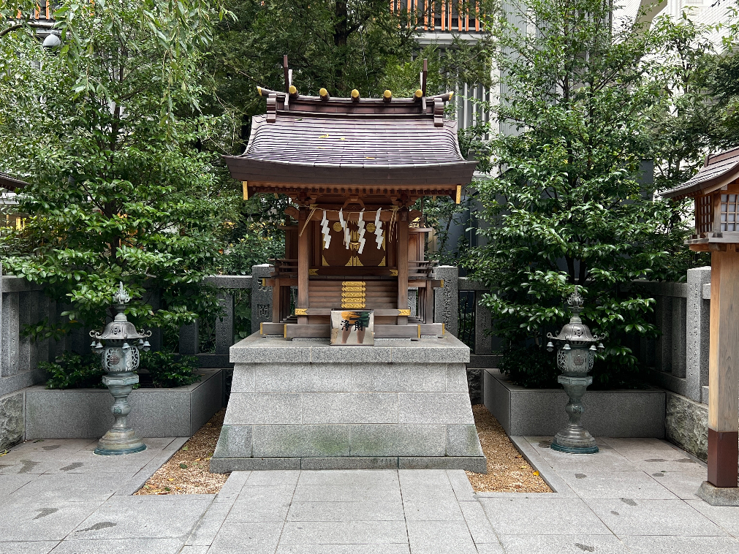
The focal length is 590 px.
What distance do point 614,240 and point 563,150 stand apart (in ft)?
5.05

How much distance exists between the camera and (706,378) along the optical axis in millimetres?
8213

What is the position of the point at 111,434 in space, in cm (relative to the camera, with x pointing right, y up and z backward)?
(-361, -220, -815)

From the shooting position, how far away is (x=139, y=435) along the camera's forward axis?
29.1 ft

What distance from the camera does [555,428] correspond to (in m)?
9.20

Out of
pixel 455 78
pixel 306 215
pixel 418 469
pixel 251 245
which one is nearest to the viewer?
pixel 418 469

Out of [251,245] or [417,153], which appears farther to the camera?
[251,245]

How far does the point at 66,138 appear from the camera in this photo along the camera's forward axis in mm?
8798

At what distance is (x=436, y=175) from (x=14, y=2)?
6204mm

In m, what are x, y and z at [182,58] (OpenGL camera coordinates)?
(-2.58, 3.02, -8.07)

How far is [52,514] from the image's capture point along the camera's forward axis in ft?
19.1

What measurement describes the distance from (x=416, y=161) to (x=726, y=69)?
18.6ft

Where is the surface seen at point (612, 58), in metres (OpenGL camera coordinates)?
(4.38, 3.94, -10.82)

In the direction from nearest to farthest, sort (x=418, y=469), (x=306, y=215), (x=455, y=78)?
1. (x=418, y=469)
2. (x=306, y=215)
3. (x=455, y=78)

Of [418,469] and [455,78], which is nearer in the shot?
[418,469]

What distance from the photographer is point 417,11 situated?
613 inches

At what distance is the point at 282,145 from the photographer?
28.7 ft

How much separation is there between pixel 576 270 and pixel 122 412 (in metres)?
8.73

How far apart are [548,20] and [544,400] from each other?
22.3 ft

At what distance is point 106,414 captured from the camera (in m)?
8.81

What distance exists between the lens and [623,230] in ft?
28.2

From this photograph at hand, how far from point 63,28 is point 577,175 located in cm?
739

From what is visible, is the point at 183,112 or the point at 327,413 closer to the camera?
the point at 327,413
